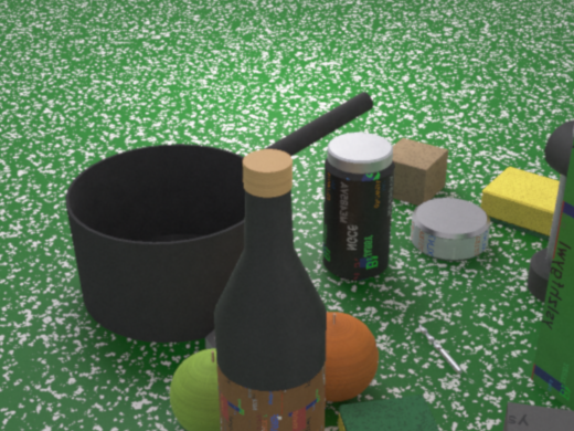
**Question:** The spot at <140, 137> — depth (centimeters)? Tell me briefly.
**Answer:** The spot at <140, 137> is at a depth of 127.0 centimetres.

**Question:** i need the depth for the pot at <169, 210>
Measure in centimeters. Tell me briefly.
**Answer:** The scene depth at the pot at <169, 210> is 103.2 centimetres.

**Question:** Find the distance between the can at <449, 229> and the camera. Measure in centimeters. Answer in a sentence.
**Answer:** The estimated depth of the can at <449, 229> from the camera is 99.5 centimetres.

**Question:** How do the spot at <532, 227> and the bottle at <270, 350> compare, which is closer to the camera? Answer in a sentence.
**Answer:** Measured from the camera, the closer of the spot at <532, 227> and the bottle at <270, 350> is the bottle at <270, 350>.

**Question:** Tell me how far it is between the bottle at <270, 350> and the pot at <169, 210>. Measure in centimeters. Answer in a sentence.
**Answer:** The real-world distance between the bottle at <270, 350> and the pot at <169, 210> is approximately 46.9 centimetres.

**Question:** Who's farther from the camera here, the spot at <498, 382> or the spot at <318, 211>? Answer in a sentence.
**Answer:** When the spot at <498, 382> and the spot at <318, 211> are compared by camera distance, the farther is the spot at <318, 211>.

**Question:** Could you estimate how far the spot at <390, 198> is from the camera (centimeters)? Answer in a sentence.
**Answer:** The distance between the lens and the spot at <390, 198> is 93.7 centimetres.

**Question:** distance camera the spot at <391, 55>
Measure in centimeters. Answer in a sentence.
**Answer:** From the viewpoint of this photo, the spot at <391, 55> is 152.5 centimetres away.

